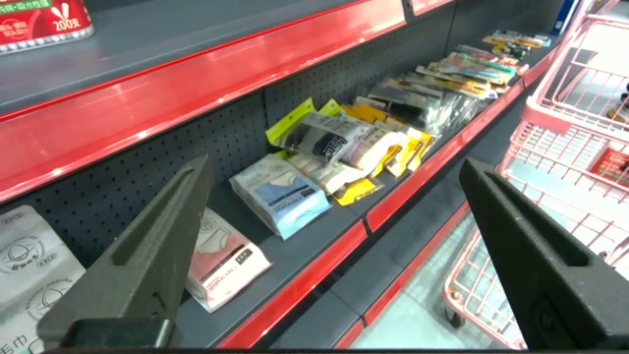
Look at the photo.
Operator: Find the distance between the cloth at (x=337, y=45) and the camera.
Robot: Cloth not found
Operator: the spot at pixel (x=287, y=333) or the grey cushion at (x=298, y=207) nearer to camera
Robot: Can't see any grey cushion
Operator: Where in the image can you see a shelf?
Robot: (x=197, y=73)
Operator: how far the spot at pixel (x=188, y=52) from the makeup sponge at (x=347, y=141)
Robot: Makeup sponge not found
